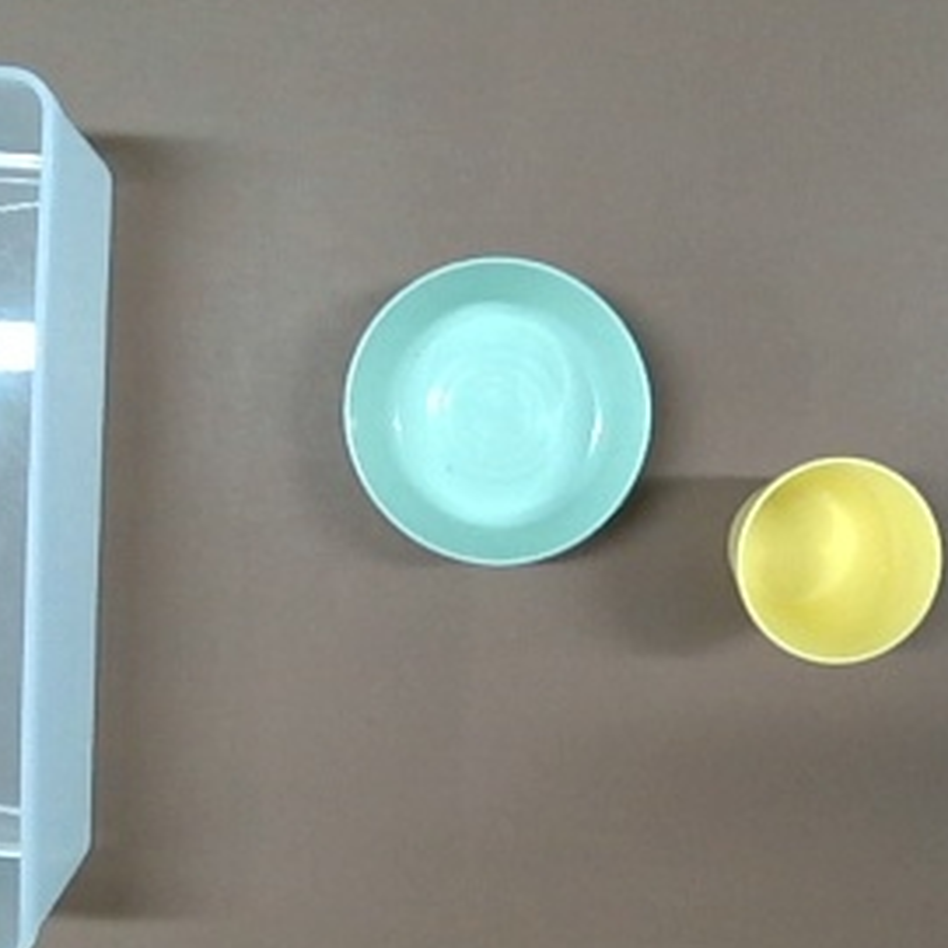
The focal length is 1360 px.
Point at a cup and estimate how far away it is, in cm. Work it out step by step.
Location: (837, 543)
Opposite edges: (834, 460), (834, 662)
Apparent size = 662 - 460 = 202 px
Actual size ≈ 8.2 cm
Depth = focal length * actual size / apparent size = 1360 * 8.2 / 202 = 55.2 cm
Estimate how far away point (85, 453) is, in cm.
53.9
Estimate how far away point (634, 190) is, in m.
0.567
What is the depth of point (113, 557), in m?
0.572
